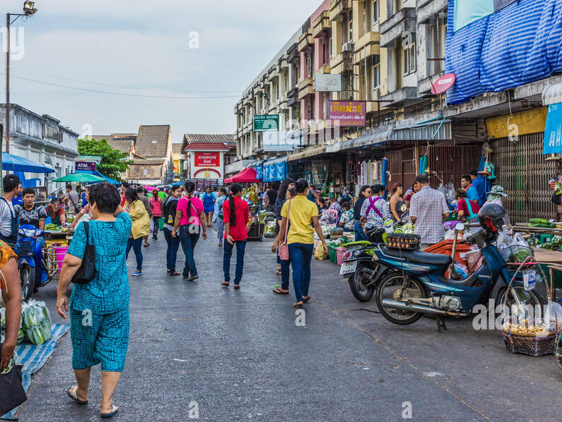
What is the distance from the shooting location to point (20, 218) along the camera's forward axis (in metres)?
11.1

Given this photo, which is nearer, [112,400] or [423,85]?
[112,400]

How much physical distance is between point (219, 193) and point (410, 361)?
3273cm

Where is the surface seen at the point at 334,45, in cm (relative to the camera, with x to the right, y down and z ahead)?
(276, -852, 3524)

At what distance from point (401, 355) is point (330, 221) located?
42.4ft

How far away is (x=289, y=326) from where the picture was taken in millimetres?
8997

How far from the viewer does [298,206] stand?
1065 centimetres

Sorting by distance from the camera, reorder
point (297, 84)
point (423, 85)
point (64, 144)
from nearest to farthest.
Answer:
point (423, 85) < point (297, 84) < point (64, 144)

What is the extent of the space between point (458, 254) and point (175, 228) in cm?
644

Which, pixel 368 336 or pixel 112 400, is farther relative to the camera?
pixel 368 336

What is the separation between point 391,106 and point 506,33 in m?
10.4

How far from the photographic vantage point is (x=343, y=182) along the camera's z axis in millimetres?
33998

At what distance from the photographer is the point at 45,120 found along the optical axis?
2219 inches

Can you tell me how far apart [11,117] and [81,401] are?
43617mm

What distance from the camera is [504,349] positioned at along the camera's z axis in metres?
7.74

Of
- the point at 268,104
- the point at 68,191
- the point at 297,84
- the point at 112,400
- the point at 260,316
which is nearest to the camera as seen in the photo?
the point at 112,400

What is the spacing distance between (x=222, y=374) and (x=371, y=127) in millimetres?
23865

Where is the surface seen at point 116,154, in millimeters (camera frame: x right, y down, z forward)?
(-16943, -5804, 71492)

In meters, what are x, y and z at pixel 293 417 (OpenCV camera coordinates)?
(0.10, 1.58, 5.42)

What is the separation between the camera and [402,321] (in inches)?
354

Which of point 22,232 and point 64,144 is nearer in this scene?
point 22,232

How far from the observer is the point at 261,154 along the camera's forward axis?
58.9 meters

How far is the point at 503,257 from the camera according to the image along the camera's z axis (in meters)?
8.59
